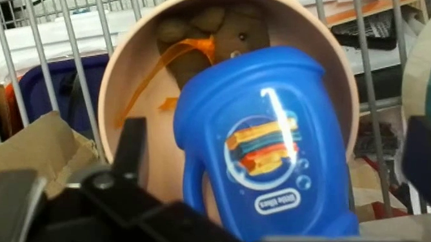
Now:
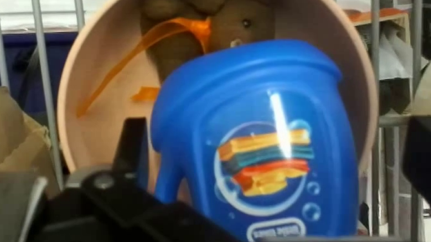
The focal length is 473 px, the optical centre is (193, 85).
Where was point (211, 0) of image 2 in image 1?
[211, 23]
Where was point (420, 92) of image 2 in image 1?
[405, 75]
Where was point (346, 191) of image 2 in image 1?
[331, 164]
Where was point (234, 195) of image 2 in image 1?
[242, 176]
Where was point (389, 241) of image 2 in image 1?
on the gripper
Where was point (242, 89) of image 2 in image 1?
[240, 91]
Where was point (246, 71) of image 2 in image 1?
[242, 76]
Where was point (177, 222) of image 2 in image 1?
on the gripper
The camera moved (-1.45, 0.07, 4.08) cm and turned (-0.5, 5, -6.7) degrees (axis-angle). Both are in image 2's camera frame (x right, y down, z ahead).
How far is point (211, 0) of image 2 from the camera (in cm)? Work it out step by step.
Same point in image 1: (211, 23)
Lens distortion: small
Without the rotation = (211, 23) rotated by (0.5, -5, 6.7) degrees = (177, 19)
Parallax in x = 177 - 211 = -34 px
Pixels from centre = 177 - 193 = -16 px
Depth = (focal length × move right - pixels from centre × move ahead) / parallax = (473 × (-1.45) - (-16) × 4.08) / (-34) = (-685.85 - (-65.28)) / (-34) = -620.57 / (-34) = 18.3 cm
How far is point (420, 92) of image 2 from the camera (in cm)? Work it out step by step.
Same point in image 1: (405, 75)
Lens distortion: small
Without the rotation = (405, 75) rotated by (0.5, -5, 6.7) degrees = (357, 93)
Parallax in x = 357 - 420 = -63 px
Pixels from centre = 357 - 193 = 164 px
Depth = (focal length × move right - pixels from centre × move ahead) / parallax = (473 × (-1.45) - 164 × 4.08) / (-63) = (-685.85 - 669.12) / (-63) = -1354.97 / (-63) = 21.5 cm
